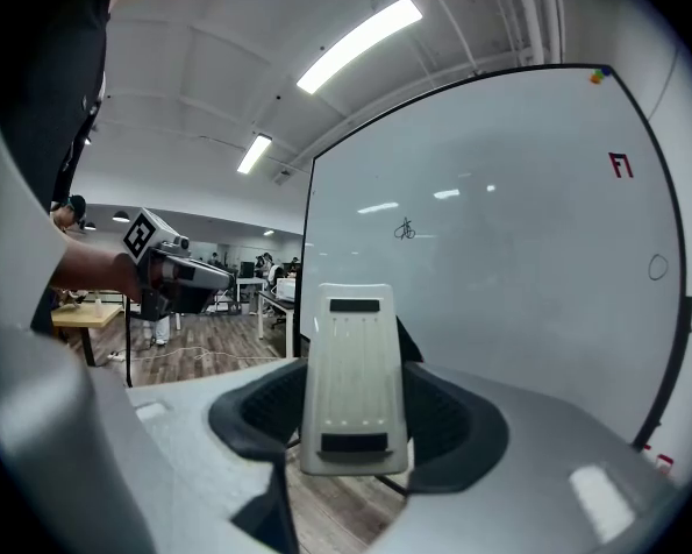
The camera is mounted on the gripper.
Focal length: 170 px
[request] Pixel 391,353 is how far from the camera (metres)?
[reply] 0.087 metres
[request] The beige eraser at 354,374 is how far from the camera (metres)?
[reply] 0.084 metres
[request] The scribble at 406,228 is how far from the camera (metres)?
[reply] 0.485 metres
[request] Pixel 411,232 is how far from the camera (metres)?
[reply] 0.473 metres
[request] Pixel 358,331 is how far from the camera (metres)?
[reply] 0.095 metres
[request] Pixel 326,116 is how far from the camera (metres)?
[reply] 2.578 metres
